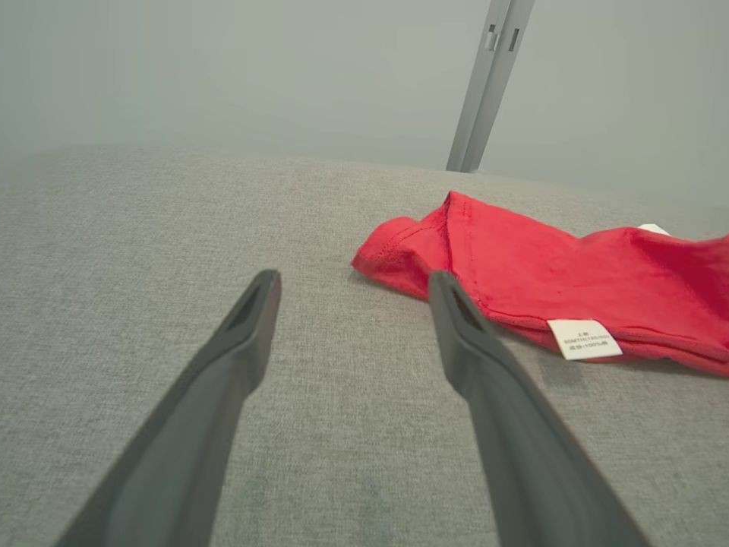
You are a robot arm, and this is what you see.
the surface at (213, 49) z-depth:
21.7 inches.
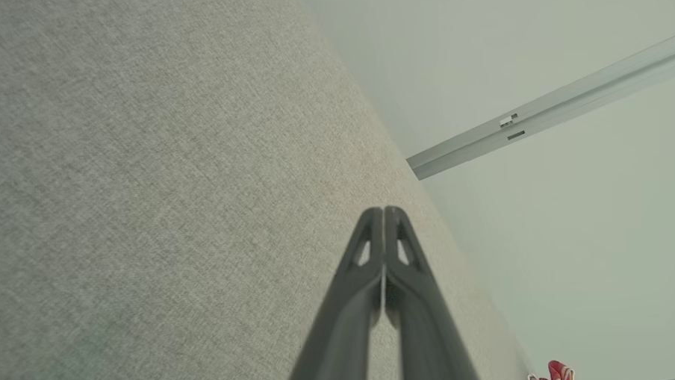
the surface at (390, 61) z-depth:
26.1 inches.
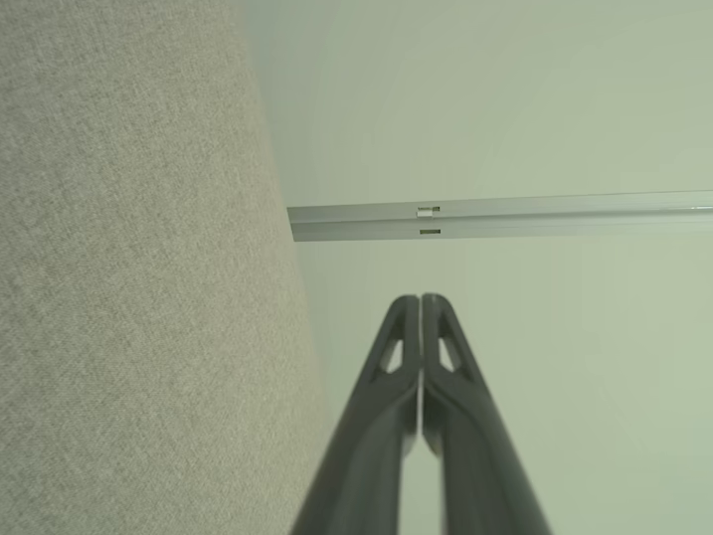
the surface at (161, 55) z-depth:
9.8 inches.
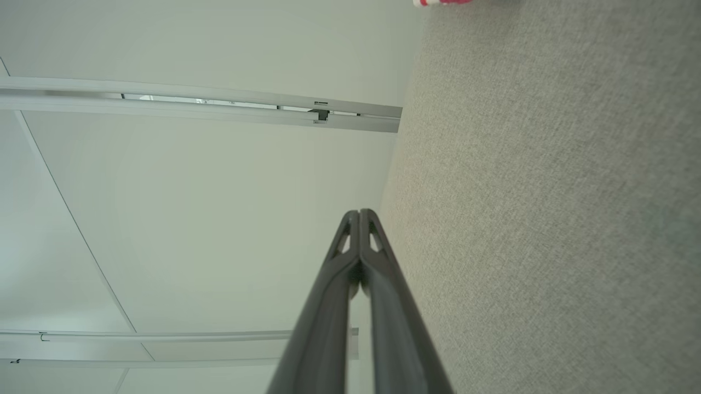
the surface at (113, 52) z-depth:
23.7 inches.
